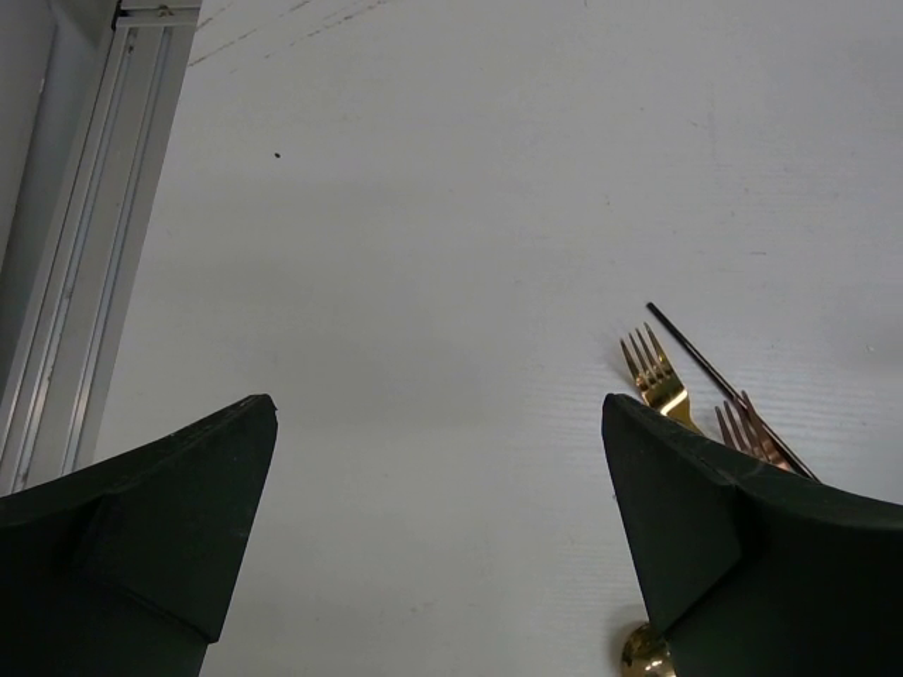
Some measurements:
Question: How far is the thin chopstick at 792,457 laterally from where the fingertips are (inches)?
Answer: right by 7.5in

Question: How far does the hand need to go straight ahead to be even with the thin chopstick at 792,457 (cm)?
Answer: ~6.0cm

